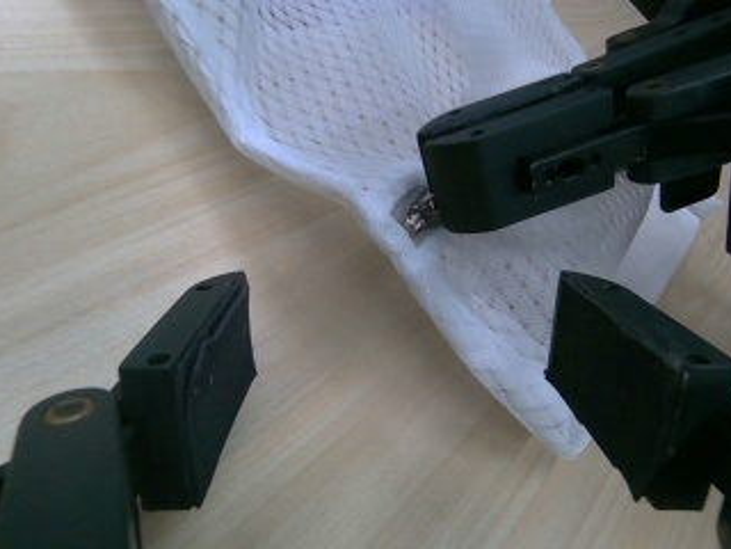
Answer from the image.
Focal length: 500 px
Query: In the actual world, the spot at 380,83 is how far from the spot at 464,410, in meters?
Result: Around 0.124 meters.
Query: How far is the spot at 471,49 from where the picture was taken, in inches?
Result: Around 9.4 inches.
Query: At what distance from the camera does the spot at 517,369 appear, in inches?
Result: 5.9 inches.
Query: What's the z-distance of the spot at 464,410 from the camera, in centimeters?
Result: The depth is 15.6 centimeters.
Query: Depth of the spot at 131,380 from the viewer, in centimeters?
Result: Depth: 6.1 centimeters.
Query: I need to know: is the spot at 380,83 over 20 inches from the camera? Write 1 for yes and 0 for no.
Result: 0
